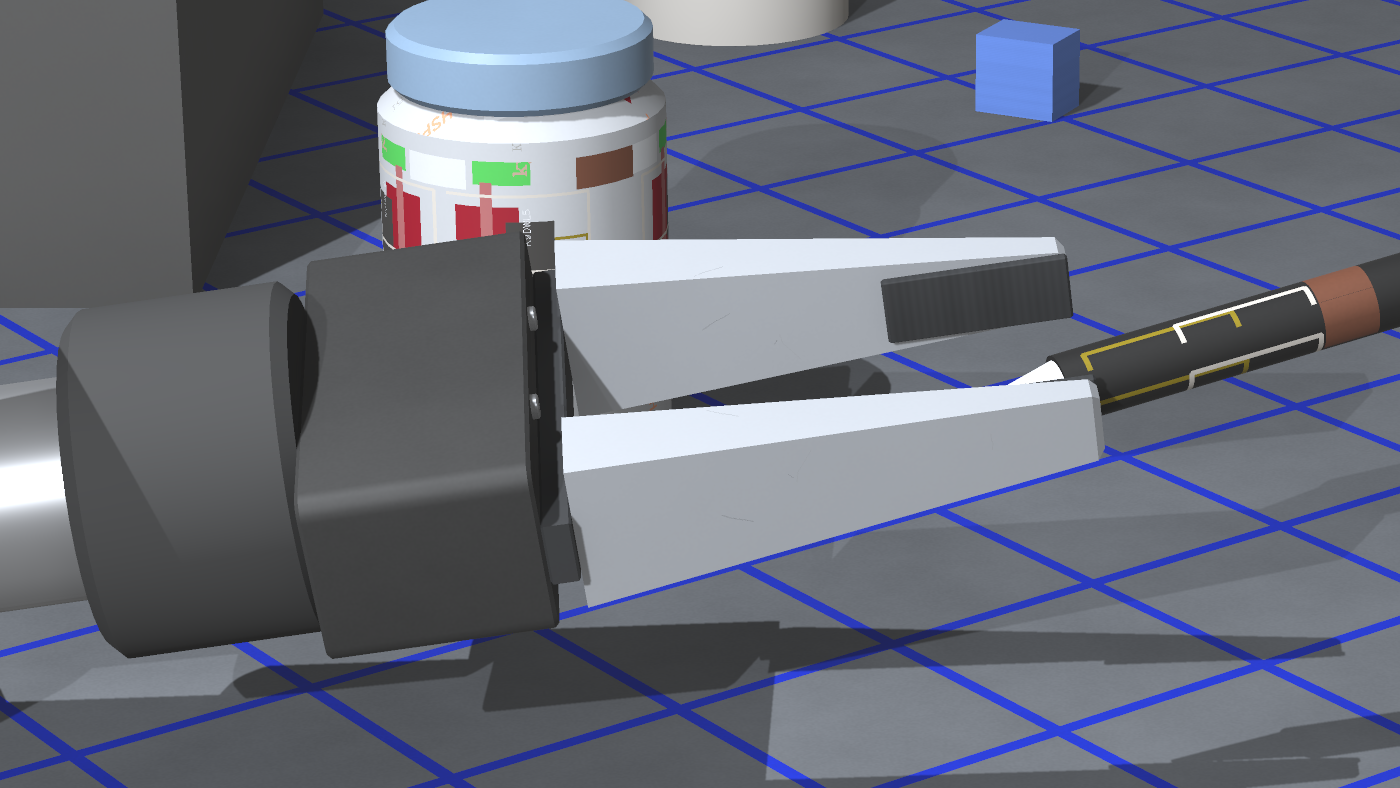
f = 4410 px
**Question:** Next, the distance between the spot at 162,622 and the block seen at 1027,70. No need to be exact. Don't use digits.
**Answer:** Fifty-three centimetres.

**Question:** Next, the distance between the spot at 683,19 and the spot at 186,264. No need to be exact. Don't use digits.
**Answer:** Twenty-nine centimetres.

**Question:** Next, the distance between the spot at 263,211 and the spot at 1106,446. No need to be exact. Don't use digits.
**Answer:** Thirty centimetres.

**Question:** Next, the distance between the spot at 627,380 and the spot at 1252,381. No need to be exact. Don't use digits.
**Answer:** Twenty-six centimetres.

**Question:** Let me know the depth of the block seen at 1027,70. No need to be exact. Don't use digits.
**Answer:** One hundred thirty-four centimetres.

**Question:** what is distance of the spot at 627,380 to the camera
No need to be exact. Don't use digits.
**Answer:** Ninety-two centimetres.

